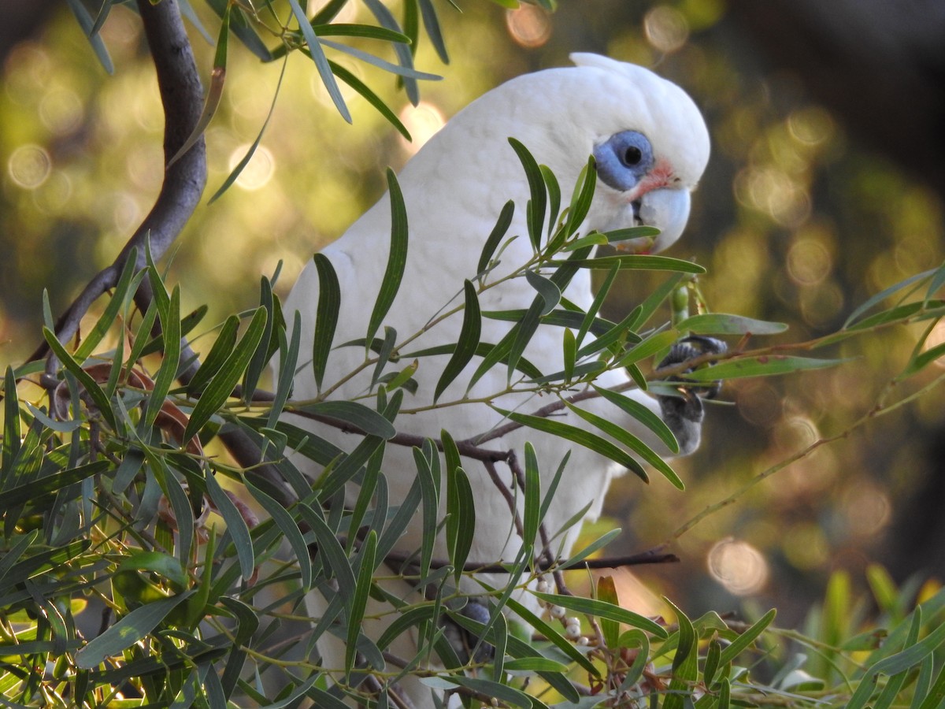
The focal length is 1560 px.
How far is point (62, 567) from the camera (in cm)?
44.8
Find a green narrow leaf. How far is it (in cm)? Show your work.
Pixel: (393, 257)
Opposite edges: (370, 340), (393, 172)
Size in pixels = sqrt((393 - 370)**2 + (340 - 172)**2) = 170 px
Actual size ~ 5.2 cm
Depth = focal length * actual size / size in pixels = 1560 * 5.2 / 170 = 47.7 cm
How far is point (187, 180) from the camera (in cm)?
54.9
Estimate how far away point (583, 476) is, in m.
0.697
